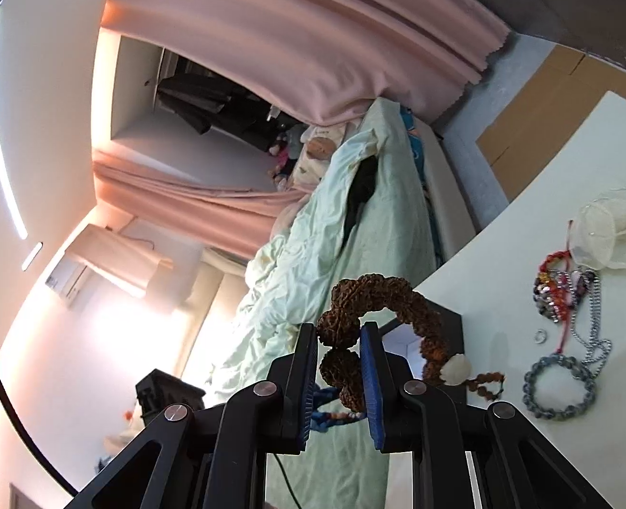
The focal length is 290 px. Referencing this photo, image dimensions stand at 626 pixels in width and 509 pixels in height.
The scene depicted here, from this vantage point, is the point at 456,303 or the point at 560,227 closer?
the point at 560,227

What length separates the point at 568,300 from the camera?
6.52 inches

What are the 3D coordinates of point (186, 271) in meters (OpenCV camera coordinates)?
(-1.170, 0.150, 2.540)

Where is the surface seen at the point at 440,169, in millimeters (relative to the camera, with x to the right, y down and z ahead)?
(490, -332, 1030)

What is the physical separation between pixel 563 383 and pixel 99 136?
119.69 inches

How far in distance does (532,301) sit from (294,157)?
7.765 ft

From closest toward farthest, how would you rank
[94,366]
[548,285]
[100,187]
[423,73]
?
[548,285], [423,73], [94,366], [100,187]

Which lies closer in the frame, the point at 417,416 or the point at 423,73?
the point at 417,416

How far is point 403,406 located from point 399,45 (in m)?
1.653

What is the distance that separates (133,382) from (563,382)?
247.0 centimetres

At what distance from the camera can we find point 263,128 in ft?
7.389

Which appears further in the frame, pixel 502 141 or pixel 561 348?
pixel 502 141

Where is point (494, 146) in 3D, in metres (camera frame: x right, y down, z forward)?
(0.753, -0.459, 1.003)

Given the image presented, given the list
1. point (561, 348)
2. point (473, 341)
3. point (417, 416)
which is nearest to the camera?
point (417, 416)

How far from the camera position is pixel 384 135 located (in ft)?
3.342

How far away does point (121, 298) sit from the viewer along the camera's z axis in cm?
213.6

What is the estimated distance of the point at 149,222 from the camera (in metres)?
2.659

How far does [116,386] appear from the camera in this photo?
174.7cm

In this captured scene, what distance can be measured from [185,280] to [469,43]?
8.991ft

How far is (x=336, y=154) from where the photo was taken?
952 millimetres

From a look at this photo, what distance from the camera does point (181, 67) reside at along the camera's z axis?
2293mm

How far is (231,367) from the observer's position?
137.9 centimetres

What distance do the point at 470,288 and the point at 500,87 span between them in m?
1.358
